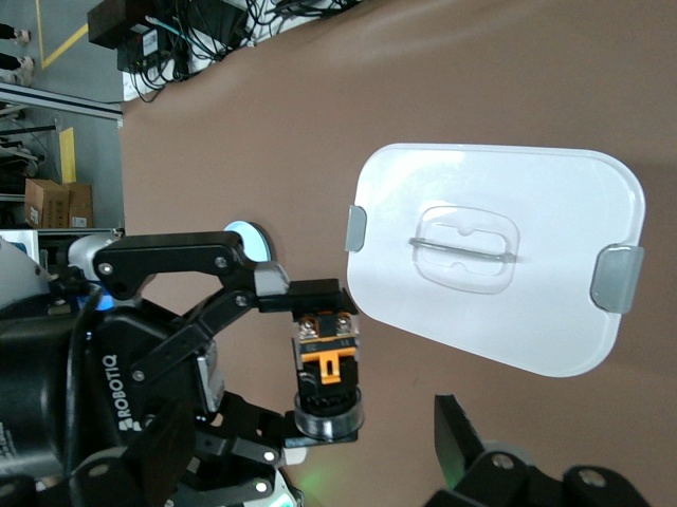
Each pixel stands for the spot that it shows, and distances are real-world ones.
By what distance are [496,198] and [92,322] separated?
0.404 m

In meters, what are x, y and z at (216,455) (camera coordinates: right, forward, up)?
(-0.058, 0.189, -0.094)

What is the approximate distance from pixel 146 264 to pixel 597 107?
1.880 ft

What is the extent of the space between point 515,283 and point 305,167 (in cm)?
50.7

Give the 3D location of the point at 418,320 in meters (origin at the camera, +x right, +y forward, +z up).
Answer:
(0.098, 0.520, -0.083)

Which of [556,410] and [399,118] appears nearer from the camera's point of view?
[556,410]

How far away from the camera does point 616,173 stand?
0.382 m

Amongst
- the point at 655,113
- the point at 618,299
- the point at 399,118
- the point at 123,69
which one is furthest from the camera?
the point at 123,69

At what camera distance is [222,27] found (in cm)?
89.5

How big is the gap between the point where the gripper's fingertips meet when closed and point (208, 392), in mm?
49

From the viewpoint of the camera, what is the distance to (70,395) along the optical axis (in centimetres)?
15.9

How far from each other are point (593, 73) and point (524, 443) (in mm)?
518

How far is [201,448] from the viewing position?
0.611 feet

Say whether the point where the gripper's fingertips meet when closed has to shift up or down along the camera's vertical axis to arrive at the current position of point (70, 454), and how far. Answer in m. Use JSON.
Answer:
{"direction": "down", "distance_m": 0.019}

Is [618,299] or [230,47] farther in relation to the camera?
[230,47]

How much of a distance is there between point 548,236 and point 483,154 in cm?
11.3

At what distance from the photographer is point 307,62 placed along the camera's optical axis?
0.803 meters

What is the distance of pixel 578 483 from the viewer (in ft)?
0.306

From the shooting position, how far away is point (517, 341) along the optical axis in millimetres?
447

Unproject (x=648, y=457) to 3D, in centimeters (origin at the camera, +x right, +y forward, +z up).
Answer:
(38.4, 50.7, -25.3)

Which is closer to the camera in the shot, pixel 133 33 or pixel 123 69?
pixel 133 33

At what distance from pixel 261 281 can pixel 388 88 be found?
0.623 m

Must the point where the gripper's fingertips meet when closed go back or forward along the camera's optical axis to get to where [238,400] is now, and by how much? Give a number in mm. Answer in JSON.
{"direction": "forward", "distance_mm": 42}

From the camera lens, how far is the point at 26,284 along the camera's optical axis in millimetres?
200

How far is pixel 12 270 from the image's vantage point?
19.8 cm

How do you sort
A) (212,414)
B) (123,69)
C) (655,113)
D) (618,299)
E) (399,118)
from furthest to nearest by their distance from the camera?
(123,69), (399,118), (655,113), (618,299), (212,414)

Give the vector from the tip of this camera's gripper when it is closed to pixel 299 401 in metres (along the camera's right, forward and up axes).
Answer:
(-0.008, 0.019, -0.006)
